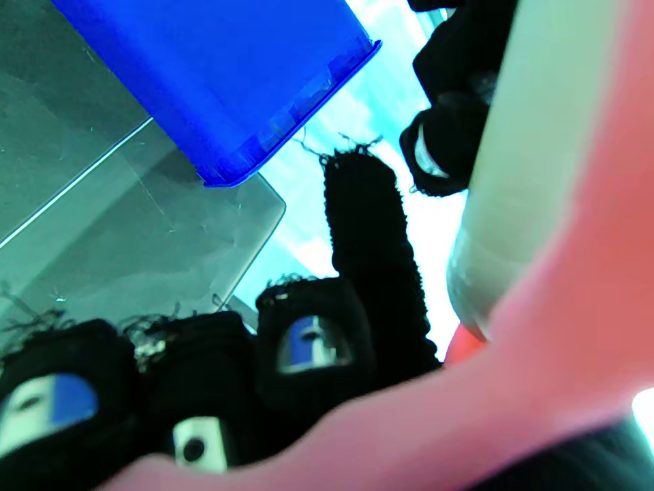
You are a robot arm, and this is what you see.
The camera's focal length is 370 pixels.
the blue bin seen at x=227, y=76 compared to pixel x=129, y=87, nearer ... The blue bin seen at x=227, y=76
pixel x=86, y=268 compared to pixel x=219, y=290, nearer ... Pixel x=86, y=268
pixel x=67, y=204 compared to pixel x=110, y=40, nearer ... Pixel x=110, y=40
